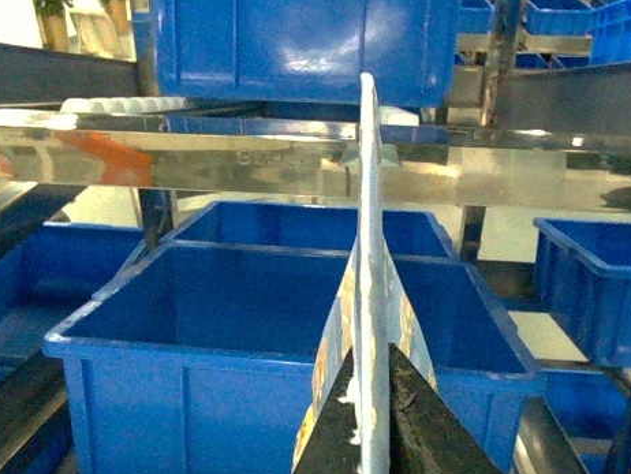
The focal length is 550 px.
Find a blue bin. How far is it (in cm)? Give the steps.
Location: (271, 12)
Edges: (152, 9), (456, 19)
Apparent size = sqrt((456 - 152)**2 + (19 - 9)**2) = 304 px
Real size ~ 32.9 cm
Distance = focal length * real size / apparent size = 550 * 32.9 / 304 = 59.5 cm
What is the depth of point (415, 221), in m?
1.101
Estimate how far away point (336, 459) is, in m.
0.069
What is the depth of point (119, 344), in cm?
51.2
